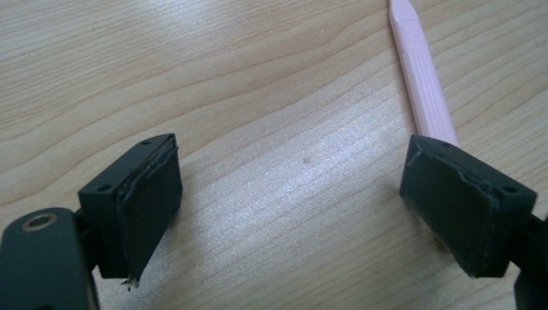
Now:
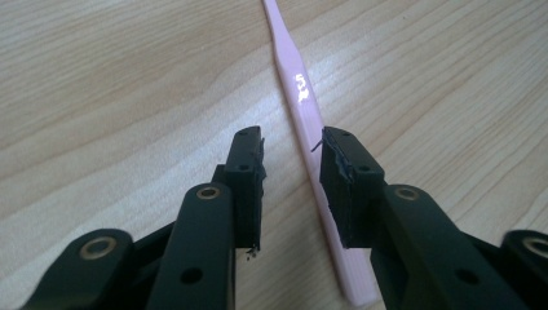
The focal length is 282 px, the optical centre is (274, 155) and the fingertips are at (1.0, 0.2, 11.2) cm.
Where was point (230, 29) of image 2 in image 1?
out of view
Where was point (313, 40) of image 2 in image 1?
[431, 6]
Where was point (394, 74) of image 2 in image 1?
[525, 36]
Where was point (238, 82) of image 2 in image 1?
[360, 36]
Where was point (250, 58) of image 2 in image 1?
[370, 18]
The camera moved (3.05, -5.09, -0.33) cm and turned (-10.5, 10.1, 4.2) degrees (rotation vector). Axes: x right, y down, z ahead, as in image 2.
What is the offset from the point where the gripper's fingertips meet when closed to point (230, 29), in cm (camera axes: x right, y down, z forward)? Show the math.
Same point in image 1: out of view, so can't triangulate
Estimated depth ≈ 13.9 cm
Right of the camera = (x - centre x) * depth / focal length = (230 - 274) * 13.9 / 282 = -2.2 cm
Down from the camera = (y - centre y) * depth / focal length = (29 - 155) * 13.9 / 282 = -6.2 cm
Offset = (right, down, depth) - fingertips = (-2.2, -6.2, 13.9) - (1.0, 0.2, 11.2) = (-3.2, -6.4, 2.7) cm
Would closing now pinch that exact spot? no
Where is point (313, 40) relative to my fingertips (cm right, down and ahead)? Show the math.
Same point in image 1: (431, 6)
Lens distortion: small
Corrected for the turn = (431, 6) rotated by (10.5, -10.1, -4.2) degrees = (372, -63)
Shift in y = -63 - 40 = -103 px
Pixels from centre = -63 - 155 = -218 px
Depth = (focal length * move down - pixels from centre * move ahead) / shift = (282 * (-5.09) - (-218) * (-0.33)) / (-103) = (-1435.38 - 71.94) / (-103) = -1507.32 / (-103) = 14.6 cm
Right of the camera = (x - centre x) * depth / focal length = (313 - 274) * 14.6 / 282 = 2.0 cm
Down from the camera = (y - centre y) * depth / focal length = (40 - 155) * 14.6 / 282 = -6.0 cm
Offset = (right, down, depth) - fingertips = (2.0, -6.0, 14.6) - (1.0, 0.2, 11.2) = (1.0, -6.2, 3.4) cm
Would closing now pinch that exact spot? no
